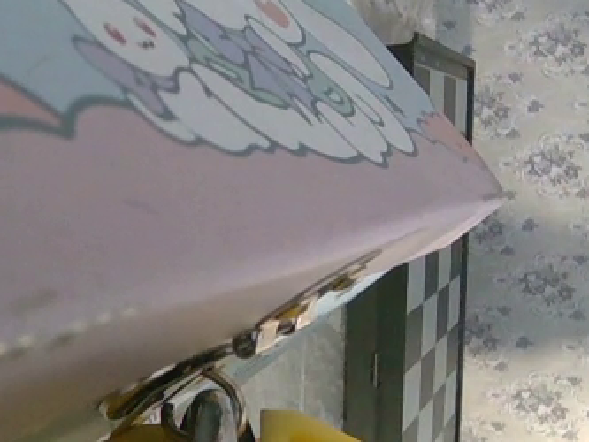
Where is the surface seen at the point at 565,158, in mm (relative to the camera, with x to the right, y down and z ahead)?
(255, -61, 698)

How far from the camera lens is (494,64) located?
720 mm

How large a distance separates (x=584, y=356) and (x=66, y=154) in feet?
2.351

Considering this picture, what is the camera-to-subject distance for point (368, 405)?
0.472m

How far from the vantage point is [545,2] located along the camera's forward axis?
69.8cm

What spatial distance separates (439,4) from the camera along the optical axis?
738 mm

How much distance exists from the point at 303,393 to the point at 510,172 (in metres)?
0.394

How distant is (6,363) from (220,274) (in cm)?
2.2

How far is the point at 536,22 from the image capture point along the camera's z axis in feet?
2.306

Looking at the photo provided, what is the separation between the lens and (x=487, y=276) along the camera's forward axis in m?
0.728

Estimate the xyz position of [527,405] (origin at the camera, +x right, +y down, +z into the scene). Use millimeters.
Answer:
(225, 180, 718)

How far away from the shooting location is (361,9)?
1.546 ft

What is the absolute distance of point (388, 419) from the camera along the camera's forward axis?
0.467 meters

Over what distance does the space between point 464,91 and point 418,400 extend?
244mm

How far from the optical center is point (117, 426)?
0.266 ft

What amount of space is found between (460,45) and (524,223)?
191 millimetres

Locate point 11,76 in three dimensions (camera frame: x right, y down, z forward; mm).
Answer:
(-23, -12, 54)

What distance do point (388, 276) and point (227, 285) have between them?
15.89 inches
